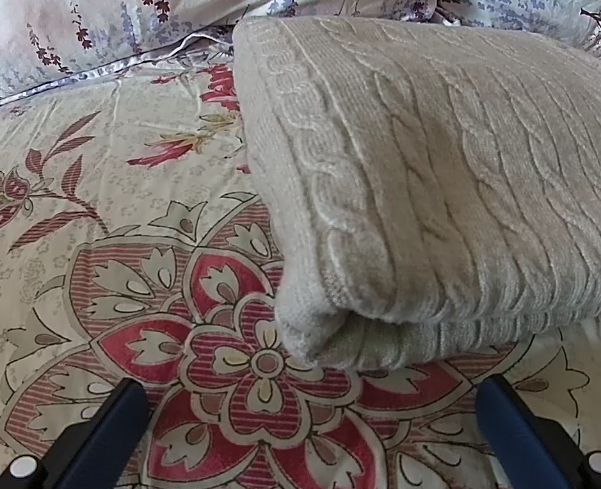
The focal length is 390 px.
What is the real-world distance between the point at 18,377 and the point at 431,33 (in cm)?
24.5

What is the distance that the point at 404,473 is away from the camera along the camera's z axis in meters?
0.093

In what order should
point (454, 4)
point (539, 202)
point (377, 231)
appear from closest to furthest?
point (377, 231), point (539, 202), point (454, 4)

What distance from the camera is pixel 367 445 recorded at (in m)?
0.100

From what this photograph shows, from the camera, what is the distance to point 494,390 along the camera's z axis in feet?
0.302

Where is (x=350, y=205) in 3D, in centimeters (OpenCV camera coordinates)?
(1.1, -0.9, 8.9)

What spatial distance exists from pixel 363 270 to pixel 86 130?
22.8 cm

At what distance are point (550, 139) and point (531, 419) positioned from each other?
0.338 feet

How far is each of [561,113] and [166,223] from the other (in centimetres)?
17.5

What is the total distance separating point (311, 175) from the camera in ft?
0.316

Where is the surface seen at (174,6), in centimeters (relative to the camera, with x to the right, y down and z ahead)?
(-9.5, -17.9, 24.6)

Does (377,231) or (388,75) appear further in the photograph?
(388,75)

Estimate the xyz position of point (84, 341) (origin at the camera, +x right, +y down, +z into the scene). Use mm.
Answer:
(-80, 34, 127)

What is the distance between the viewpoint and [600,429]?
3.62 inches

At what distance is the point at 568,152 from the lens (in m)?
0.123

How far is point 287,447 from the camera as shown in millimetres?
101

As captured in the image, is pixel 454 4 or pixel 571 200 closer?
pixel 571 200

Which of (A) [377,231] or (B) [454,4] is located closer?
(A) [377,231]

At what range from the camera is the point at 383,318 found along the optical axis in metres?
0.085

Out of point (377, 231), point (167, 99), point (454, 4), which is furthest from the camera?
point (454, 4)

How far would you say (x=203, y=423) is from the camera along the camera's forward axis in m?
0.107

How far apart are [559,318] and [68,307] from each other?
0.598 feet

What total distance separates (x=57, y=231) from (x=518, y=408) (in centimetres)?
19.8
